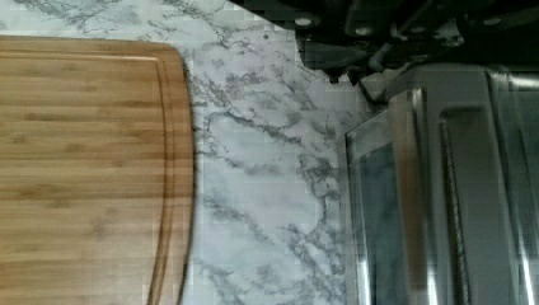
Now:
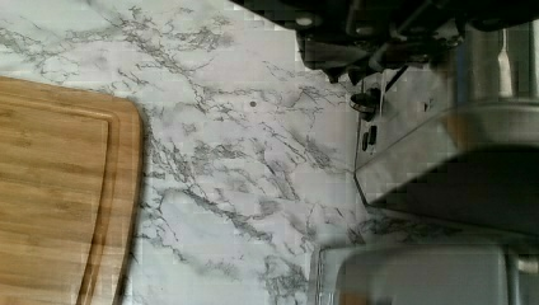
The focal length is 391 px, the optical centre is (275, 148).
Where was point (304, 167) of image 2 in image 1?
[316, 83]
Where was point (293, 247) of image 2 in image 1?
[318, 145]
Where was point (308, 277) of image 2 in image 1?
[334, 166]
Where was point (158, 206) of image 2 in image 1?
[207, 128]
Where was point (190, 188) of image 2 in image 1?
[229, 111]
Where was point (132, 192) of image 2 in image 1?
[188, 116]
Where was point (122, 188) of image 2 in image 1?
[179, 115]
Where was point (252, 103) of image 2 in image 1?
[265, 36]
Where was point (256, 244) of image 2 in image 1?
[289, 147]
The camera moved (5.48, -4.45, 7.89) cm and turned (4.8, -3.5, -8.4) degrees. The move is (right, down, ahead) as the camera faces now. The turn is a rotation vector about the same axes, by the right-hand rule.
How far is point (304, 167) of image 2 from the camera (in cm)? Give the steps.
Same point in image 1: (316, 83)
Lens distortion: small
Without the rotation = (316, 83) rotated by (-4.8, 3.5, 8.4) degrees = (346, 124)
Disparity in y = 124 - 167 = -43 px
Pixels from centre = 124 - 148 = -24 px
Depth = (focal length · move down - pixels from centre · move ahead) / disparity = (391 · (-4.45) - (-24) · 7.89) / (-43) = (-1739.95 - (-189.36)) / (-43) = -1550.59 / (-43) = 36.1 cm
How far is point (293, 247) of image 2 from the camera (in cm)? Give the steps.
Same point in image 1: (318, 145)
Lens distortion: small
Without the rotation = (318, 145) rotated by (-4.8, 3.5, 8.4) degrees = (340, 186)
Disparity in y = 186 - 247 = -61 px
Pixels from centre = 186 - 148 = 38 px
Depth = (focal length · move down - pixels from centre · move ahead) / disparity = (391 · (-4.45) - 38 · 7.89) / (-61) = (-1739.95 - 299.82) / (-61) = -2039.77 / (-61) = 33.4 cm
